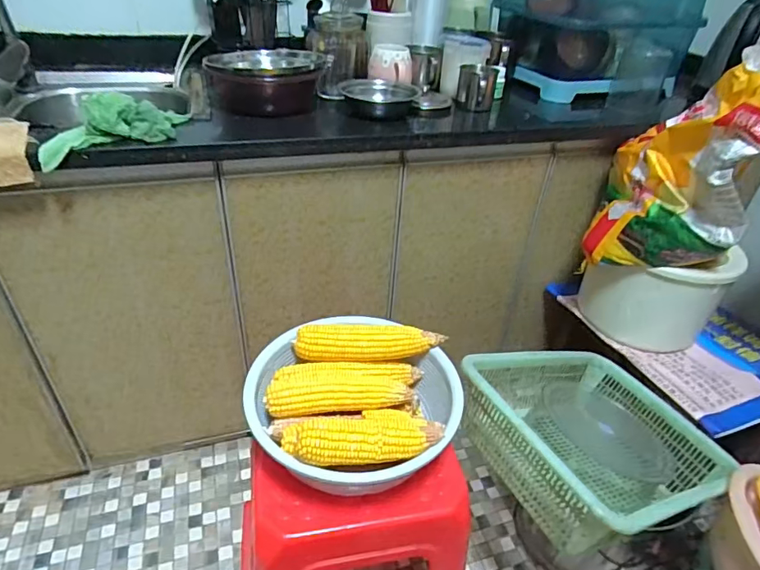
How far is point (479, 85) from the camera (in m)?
0.97
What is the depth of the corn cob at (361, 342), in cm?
72.0
